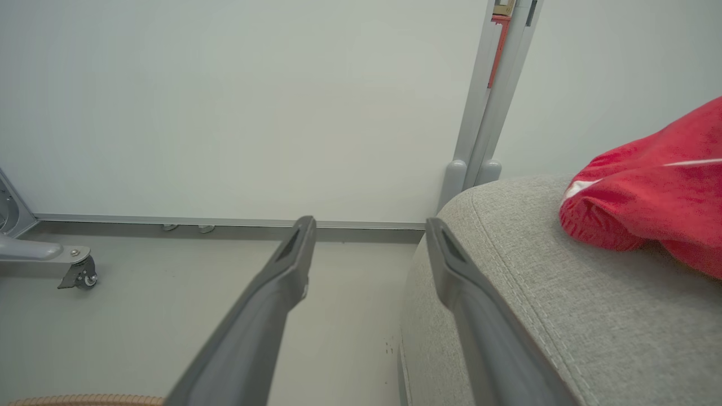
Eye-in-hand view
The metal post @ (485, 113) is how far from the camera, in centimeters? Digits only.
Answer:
52.3
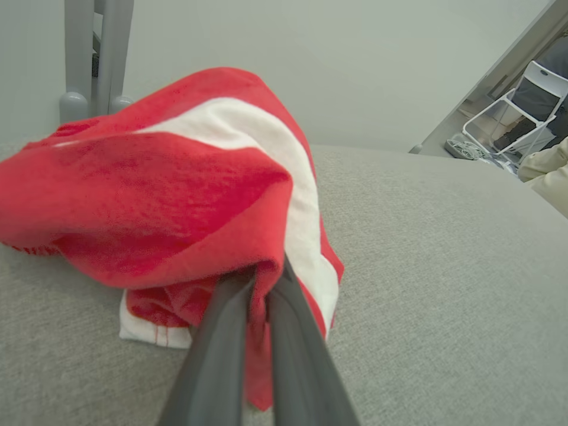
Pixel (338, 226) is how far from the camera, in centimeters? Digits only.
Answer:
26.1
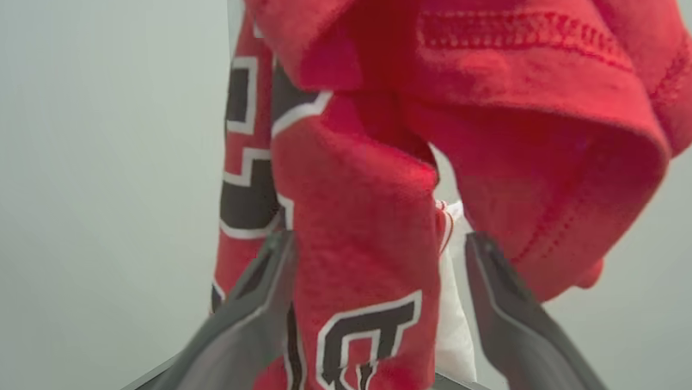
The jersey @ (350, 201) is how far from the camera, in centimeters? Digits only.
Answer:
12.0
